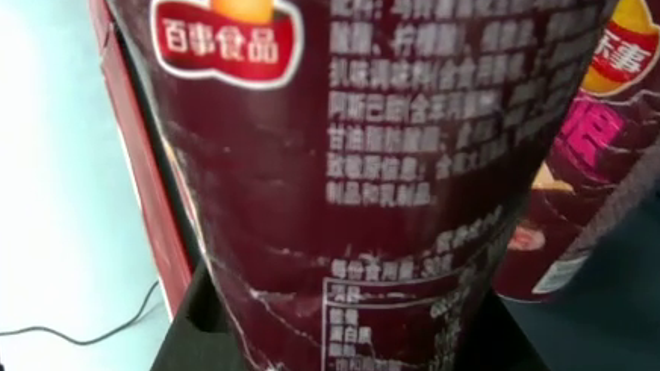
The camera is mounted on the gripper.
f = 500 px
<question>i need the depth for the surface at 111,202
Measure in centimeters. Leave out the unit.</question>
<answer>151</answer>
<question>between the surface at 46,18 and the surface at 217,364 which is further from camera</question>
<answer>surface at 46,18</answer>
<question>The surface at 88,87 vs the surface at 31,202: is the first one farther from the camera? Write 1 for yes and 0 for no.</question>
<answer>1</answer>
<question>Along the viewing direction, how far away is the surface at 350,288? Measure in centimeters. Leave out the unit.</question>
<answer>6</answer>
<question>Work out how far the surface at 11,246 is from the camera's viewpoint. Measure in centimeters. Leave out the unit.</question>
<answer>141</answer>
